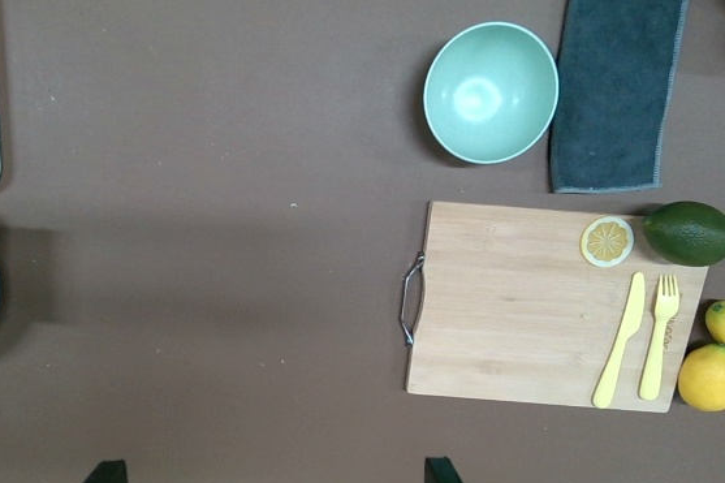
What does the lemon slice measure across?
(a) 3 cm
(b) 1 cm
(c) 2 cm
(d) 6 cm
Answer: (d)
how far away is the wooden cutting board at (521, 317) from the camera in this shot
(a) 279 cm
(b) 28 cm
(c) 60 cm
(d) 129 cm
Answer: (c)
